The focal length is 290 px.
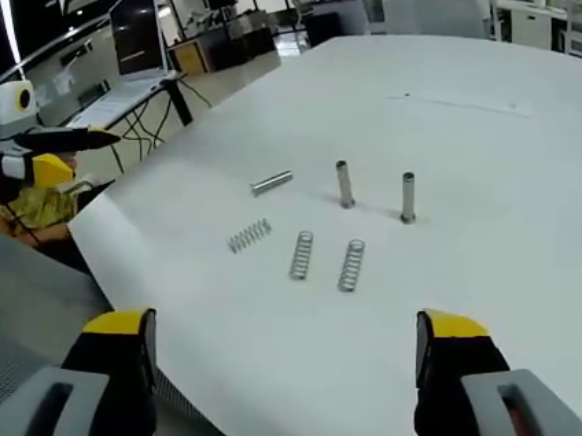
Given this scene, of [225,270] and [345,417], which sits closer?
[345,417]

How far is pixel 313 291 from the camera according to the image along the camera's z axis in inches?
10.46

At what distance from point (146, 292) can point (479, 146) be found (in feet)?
1.582

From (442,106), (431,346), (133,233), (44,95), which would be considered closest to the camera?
(431,346)

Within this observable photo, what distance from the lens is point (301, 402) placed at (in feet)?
0.632

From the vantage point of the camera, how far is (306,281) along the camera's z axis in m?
0.275

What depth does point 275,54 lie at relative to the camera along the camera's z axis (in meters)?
4.333

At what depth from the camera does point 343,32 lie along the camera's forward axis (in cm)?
383.7

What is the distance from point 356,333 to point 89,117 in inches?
27.95

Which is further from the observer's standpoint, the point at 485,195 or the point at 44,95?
the point at 44,95

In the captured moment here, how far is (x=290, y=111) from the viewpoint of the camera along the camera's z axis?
1.879 ft

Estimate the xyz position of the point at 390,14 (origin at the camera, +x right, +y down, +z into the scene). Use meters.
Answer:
(0.440, -0.857, 0.969)

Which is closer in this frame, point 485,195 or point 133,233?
point 485,195

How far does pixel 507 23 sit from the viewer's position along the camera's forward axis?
158.6 centimetres

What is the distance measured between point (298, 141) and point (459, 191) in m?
0.270

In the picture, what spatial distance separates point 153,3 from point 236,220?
480mm

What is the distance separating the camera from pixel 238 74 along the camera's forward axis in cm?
381.5

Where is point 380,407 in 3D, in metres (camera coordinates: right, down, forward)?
(0.066, 0.141, 0.174)

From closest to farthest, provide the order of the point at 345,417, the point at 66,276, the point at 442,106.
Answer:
the point at 345,417 → the point at 66,276 → the point at 442,106

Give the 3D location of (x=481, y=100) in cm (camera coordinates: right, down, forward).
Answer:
(36.1, -20.9, 43.0)

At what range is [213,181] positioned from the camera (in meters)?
0.449

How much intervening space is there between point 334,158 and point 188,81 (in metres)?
4.809

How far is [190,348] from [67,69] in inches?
240.51
